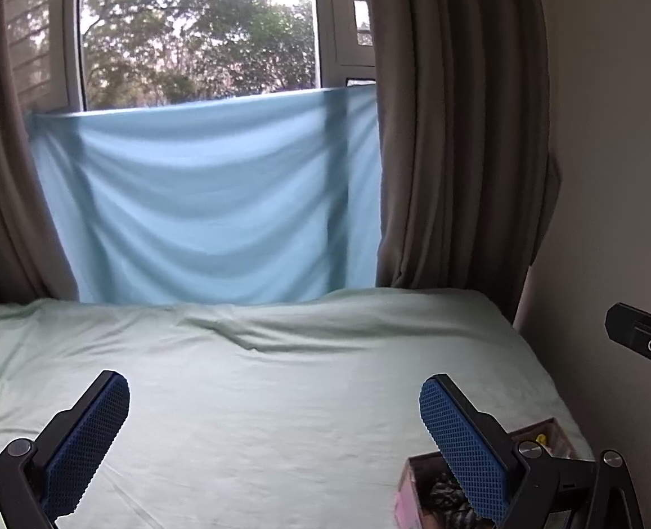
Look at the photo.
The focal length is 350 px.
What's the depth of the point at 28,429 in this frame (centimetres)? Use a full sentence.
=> The z-distance from the camera to the point at 28,429 is 52.3 cm.
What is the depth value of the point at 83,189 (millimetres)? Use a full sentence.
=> The estimated depth of the point at 83,189 from the camera is 995 mm.
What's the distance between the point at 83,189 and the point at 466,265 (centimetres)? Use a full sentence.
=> The estimated distance from the point at 466,265 to the point at 83,189 is 135.4 cm.
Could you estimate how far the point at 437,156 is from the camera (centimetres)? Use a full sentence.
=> From where the picture was taken, the point at 437,156 is about 87.3 cm away.
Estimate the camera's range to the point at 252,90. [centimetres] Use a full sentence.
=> The camera sees the point at 252,90 at a depth of 105.3 cm.
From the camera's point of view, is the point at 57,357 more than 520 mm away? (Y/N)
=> Y
